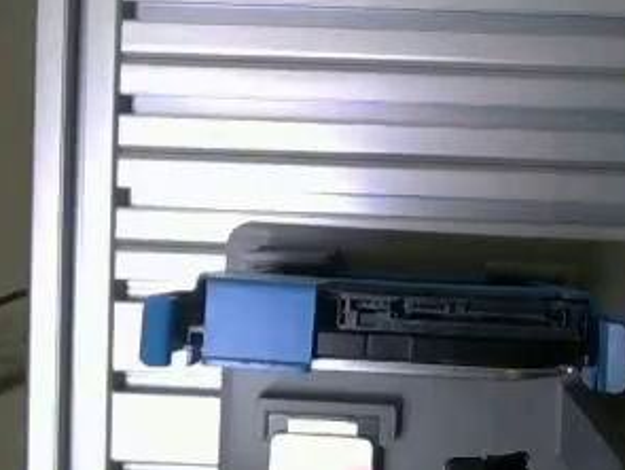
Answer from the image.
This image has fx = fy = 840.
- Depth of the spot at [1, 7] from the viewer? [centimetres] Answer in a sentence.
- The camera is separated from the spot at [1, 7] by 124.8 centimetres.
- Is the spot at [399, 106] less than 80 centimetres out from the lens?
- yep
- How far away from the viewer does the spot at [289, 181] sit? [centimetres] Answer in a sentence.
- The depth of the spot at [289, 181] is 36.0 centimetres.
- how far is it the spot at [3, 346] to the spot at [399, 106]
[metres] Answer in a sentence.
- The distance from the spot at [3, 346] to the spot at [399, 106] is 1.050 metres.
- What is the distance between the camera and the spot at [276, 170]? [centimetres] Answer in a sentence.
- The spot at [276, 170] lies at roughly 36.0 centimetres from the camera.
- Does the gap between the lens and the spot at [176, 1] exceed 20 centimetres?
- yep
